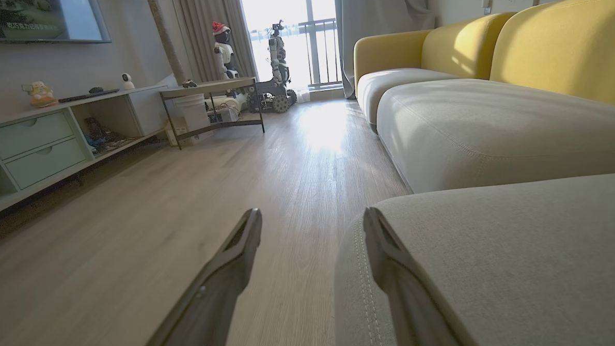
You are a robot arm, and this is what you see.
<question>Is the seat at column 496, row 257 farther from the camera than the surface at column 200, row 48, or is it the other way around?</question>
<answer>the surface at column 200, row 48</answer>
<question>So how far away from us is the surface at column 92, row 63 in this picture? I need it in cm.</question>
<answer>around 194.7 centimeters</answer>
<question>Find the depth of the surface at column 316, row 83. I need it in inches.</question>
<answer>around 144.9 inches</answer>
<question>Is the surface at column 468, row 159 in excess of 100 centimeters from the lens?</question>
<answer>no</answer>
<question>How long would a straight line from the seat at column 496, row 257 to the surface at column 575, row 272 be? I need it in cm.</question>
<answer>around 5.6 centimeters</answer>
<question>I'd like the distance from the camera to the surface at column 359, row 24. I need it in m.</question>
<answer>around 3.056 meters</answer>
